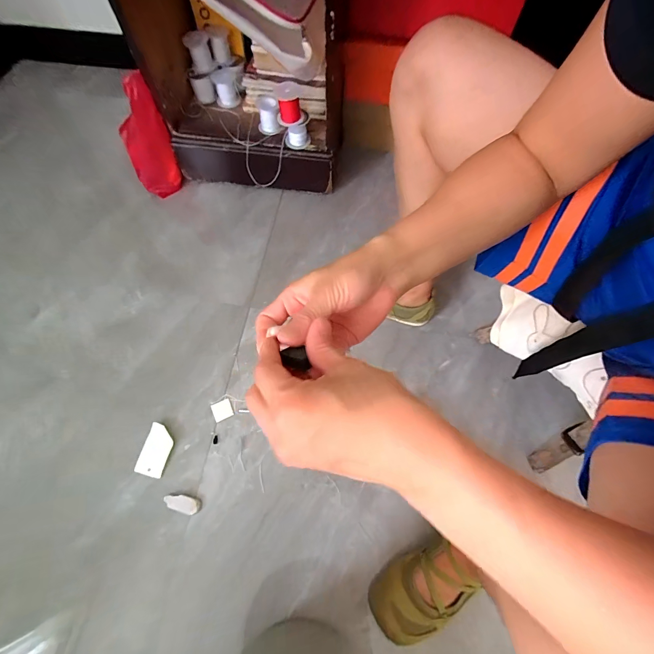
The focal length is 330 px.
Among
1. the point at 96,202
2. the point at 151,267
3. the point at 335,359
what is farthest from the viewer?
the point at 96,202

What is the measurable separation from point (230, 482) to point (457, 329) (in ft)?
1.749

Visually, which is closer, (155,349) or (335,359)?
(335,359)

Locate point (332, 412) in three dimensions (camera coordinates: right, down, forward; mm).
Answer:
(3, 44, 170)

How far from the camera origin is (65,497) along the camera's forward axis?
57.0 cm

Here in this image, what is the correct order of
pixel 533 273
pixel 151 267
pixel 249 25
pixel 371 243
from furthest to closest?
pixel 151 267 > pixel 249 25 > pixel 533 273 > pixel 371 243

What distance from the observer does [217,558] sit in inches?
20.90

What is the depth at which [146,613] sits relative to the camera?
514 millimetres

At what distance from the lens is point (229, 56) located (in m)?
0.771

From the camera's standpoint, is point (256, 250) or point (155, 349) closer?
point (155, 349)

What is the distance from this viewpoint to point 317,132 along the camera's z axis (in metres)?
0.744

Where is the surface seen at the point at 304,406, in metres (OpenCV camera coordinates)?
(-0.012, 0.041, 0.171)

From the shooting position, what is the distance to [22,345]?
2.279ft

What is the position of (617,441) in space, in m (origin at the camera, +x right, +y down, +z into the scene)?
(0.268, 0.105, 0.307)

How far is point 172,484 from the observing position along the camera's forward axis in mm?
581

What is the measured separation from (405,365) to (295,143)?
54.1 centimetres

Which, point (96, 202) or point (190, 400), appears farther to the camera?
point (96, 202)

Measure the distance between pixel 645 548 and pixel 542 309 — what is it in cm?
42.6

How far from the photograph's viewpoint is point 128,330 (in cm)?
69.5

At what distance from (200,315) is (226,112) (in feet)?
1.560

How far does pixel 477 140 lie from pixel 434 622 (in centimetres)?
65.2

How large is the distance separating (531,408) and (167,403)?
27.54 inches

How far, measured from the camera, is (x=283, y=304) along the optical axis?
0.283m
